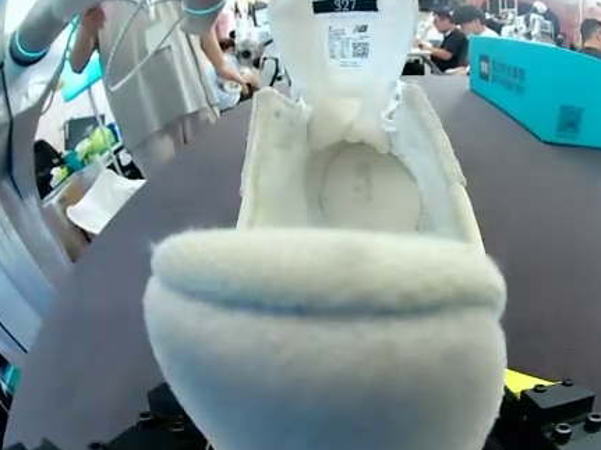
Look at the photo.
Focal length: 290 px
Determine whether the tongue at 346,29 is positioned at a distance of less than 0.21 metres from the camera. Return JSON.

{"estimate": true}

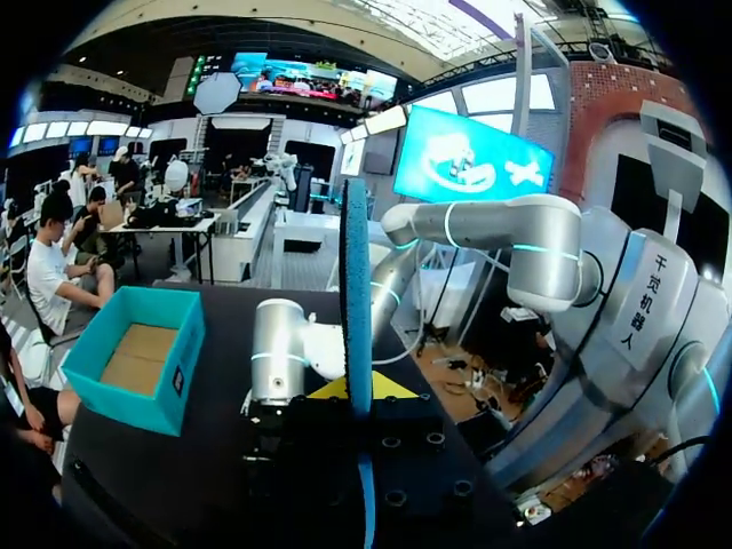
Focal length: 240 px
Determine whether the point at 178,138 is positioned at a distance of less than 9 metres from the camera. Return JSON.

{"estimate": true}

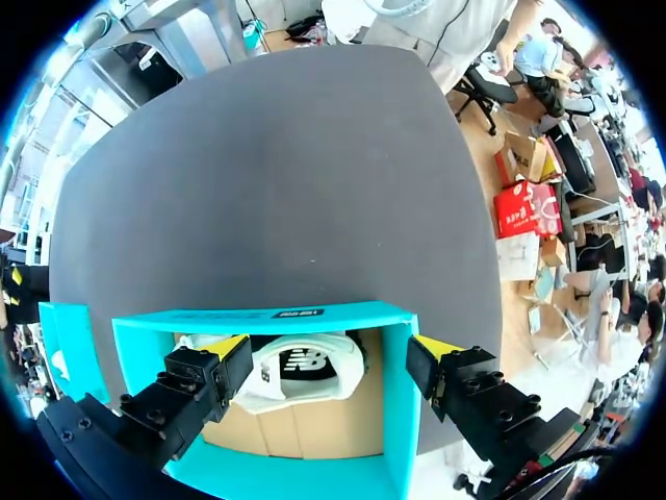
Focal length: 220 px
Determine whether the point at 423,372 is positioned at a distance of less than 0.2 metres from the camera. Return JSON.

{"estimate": true}

